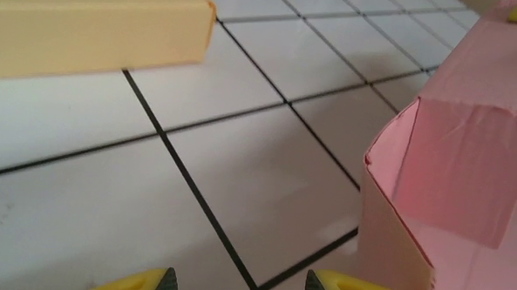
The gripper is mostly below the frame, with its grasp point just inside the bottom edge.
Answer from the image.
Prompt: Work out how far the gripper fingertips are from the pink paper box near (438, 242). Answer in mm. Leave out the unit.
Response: 157

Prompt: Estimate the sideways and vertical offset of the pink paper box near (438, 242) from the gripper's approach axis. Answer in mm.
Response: right 116 and down 59

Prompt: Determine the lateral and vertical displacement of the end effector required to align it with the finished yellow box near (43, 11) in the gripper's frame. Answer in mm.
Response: left 98 and up 63

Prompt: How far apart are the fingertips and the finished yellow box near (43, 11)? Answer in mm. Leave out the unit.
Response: 164

